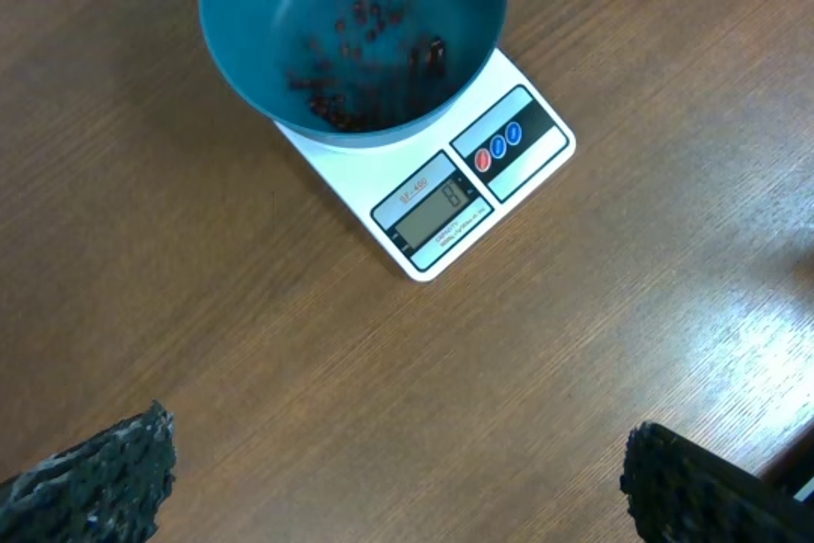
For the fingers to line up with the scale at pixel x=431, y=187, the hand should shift 1.6 cm to the right.
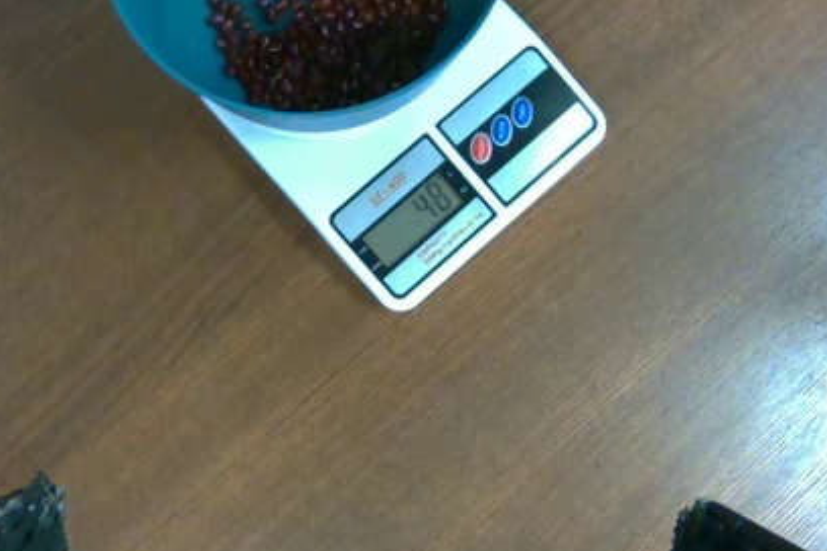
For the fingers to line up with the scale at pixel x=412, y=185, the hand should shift 1.6 cm to the right.
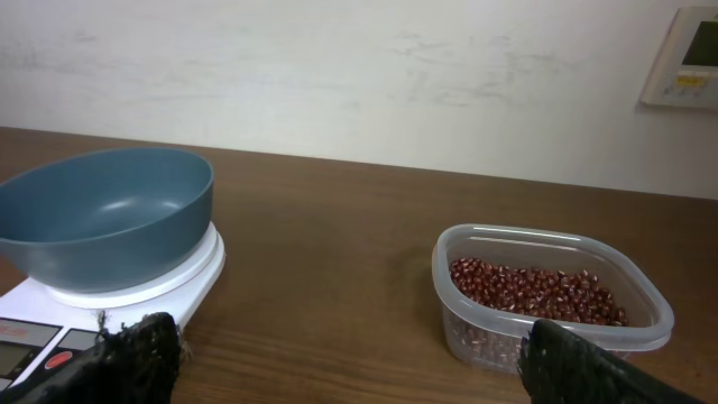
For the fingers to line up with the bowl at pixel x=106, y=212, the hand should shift 25.3 cm to the left.
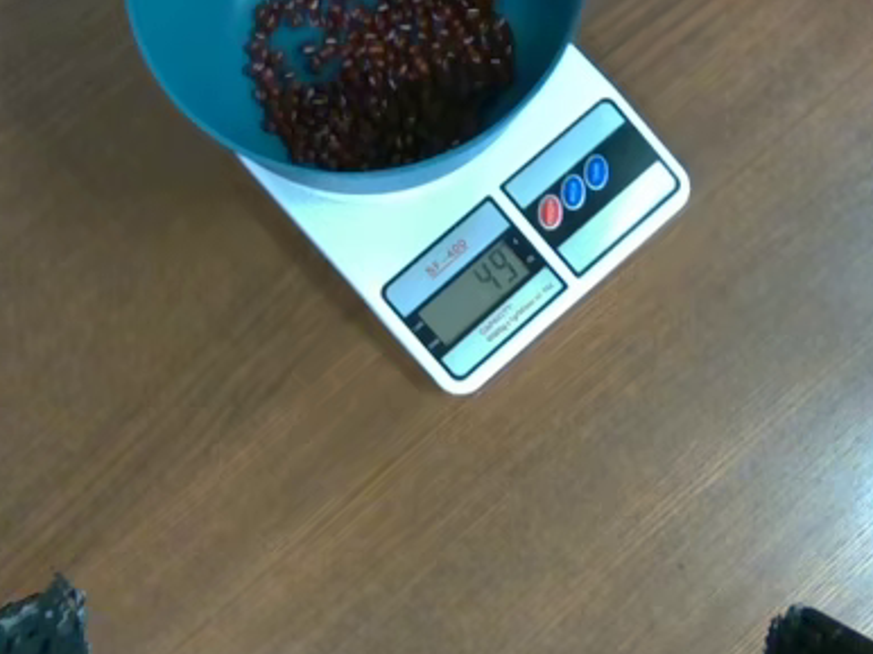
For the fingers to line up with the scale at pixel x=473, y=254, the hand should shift 1.6 cm to the right.
